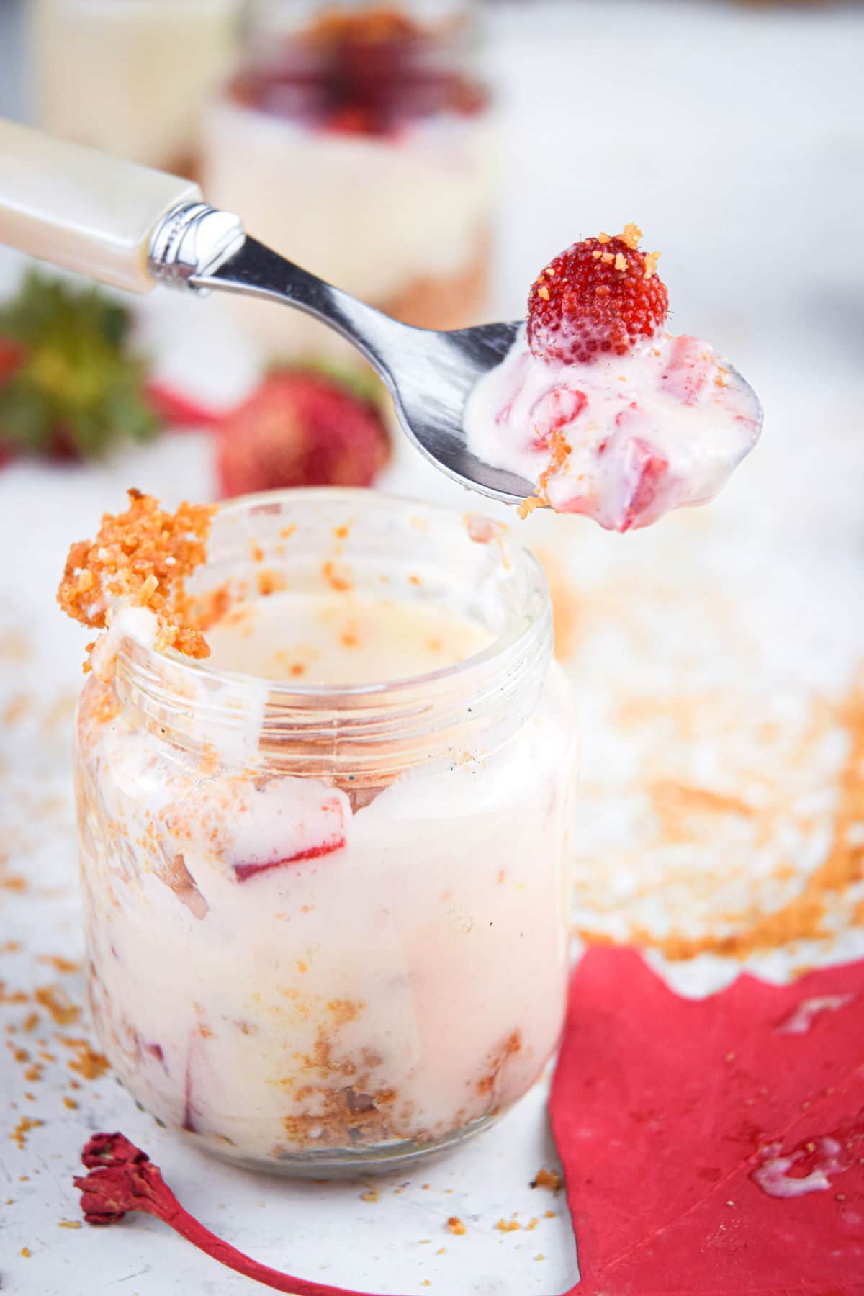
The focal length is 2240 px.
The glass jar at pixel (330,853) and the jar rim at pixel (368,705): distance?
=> That's roughly 0.018 m.
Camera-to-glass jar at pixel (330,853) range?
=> That's 0.268 m.
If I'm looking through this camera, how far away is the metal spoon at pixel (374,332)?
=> Looks like 0.297 m.
